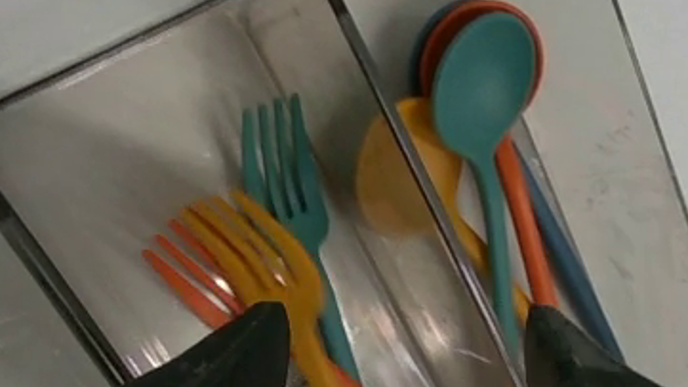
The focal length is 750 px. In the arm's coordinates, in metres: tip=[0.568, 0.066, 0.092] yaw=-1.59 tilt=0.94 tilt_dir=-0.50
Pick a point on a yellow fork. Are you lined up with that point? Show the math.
Yellow fork: pixel (267, 265)
Where the gripper would land, going straight down: (276, 277)
Gap right in the picture ~ -0.002 m
Gap up in the picture ~ 0.004 m
Picture right, in the arm's axes = (cos(yaw), sin(yaw)) = (cos(-1.59), sin(-1.59)) = (-0.019, -1.000)
Picture up, in the arm's axes = (-sin(yaw), cos(yaw)) = (1.000, -0.019)
Move = gap right * picture right + gap up * picture up = -0.002 * (-0.019, -1.000) + 0.004 * (1.000, -0.019) = (0.004, 0.002) m
Goal = tip + move = (0.568, 0.066) + (0.004, 0.002) = (0.572, 0.068) m
Distance to move = sqrt(0.004**2 + 0.002**2) = 0.004 m
Lined up (within 0.02 m)? 0.004 < 0.02, so yes
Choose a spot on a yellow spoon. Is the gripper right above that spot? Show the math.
Yellow spoon: pixel (385, 189)
Where the gripper would land, going straight down: (276, 277)
Gap right in the picture ~ 0.036 m
Gap up in the picture ~ 0.025 m
Picture right, in the arm's axes = (cos(yaw), sin(yaw)) = (cos(-1.59), sin(-1.59)) = (-0.019, -1.000)
Picture up, in the arm's axes = (-sin(yaw), cos(yaw)) = (1.000, -0.019)
Move = gap right * picture right + gap up * picture up = 0.036 * (-0.019, -1.000) + 0.025 * (1.000, -0.019) = (0.024, -0.036) m
Goal = tip + move = (0.568, 0.066) + (0.024, -0.036) = (0.592, 0.030) m
Distance to move = sqrt(0.024**2 + (-0.036)**2) = 0.043 m
Lined up (within 0.02 m)? 0.043 >= 0.02, so no
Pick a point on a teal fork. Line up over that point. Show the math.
Teal fork: pixel (284, 180)
Where the gripper would land, going straight down: (276, 277)
Gap right in the picture ~ 0.006 m
Gap up in the picture ~ 0.028 m
Picture right, in the arm's axes = (cos(yaw), sin(yaw)) = (cos(-1.59), sin(-1.59)) = (-0.019, -1.000)
Picture up, in the arm's axes = (-sin(yaw), cos(yaw)) = (1.000, -0.019)
Move = gap right * picture right + gap up * picture up = 0.006 * (-0.019, -1.000) + 0.028 * (1.000, -0.019) = (0.028, -0.007) m
Goal = tip + move = (0.568, 0.066) + (0.028, -0.007) = (0.596, 0.059) m
Distance to move = sqrt(0.028**2 + (-0.007)**2) = 0.029 m
Lined up already (within 0.02 m)? 0.029 >= 0.02, so no
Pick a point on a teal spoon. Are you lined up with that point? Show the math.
Teal spoon: pixel (485, 75)
Where the gripper would land, going straight down: (276, 277)
Gap right in the picture ~ 0.062 m
Gap up in the picture ~ 0.058 m
Picture right, in the arm's axes = (cos(yaw), sin(yaw)) = (cos(-1.59), sin(-1.59)) = (-0.019, -1.000)
Picture up, in the arm's axes = (-sin(yaw), cos(yaw)) = (1.000, -0.019)
Move = gap right * picture right + gap up * picture up = 0.062 * (-0.019, -1.000) + 0.058 * (1.000, -0.019) = (0.057, -0.063) m
Goal = tip + move = (0.568, 0.066) + (0.057, -0.063) = (0.625, 0.003) m
Distance to move = sqrt(0.057**2 + (-0.063)**2) = 0.085 m
Lined up (within 0.02 m)? 0.085 >= 0.02, so no
